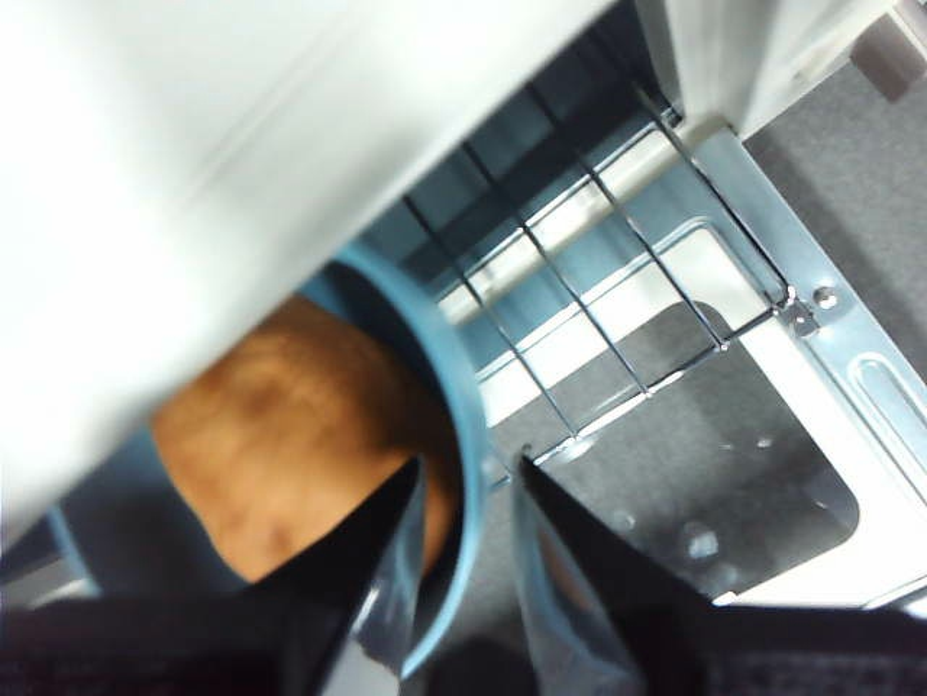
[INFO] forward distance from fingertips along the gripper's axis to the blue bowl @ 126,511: 4 centimeters
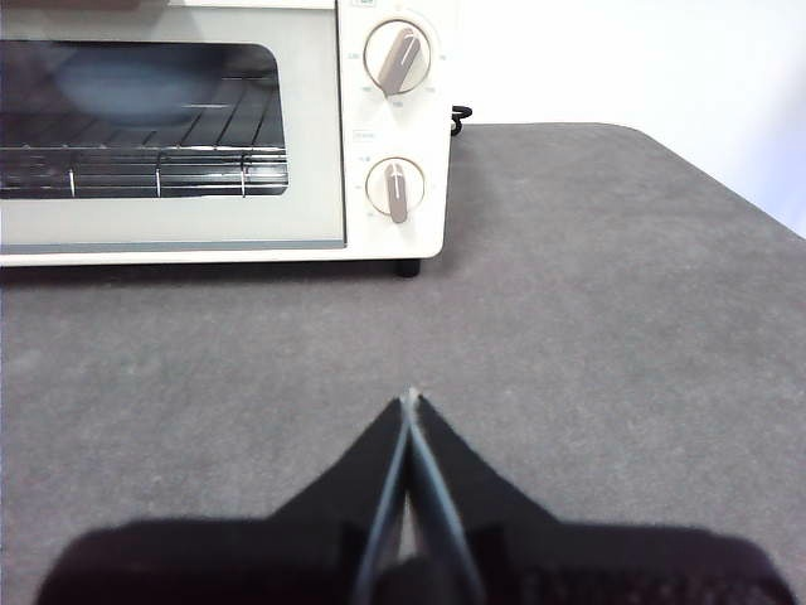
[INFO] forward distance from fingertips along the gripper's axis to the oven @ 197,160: 23 centimeters
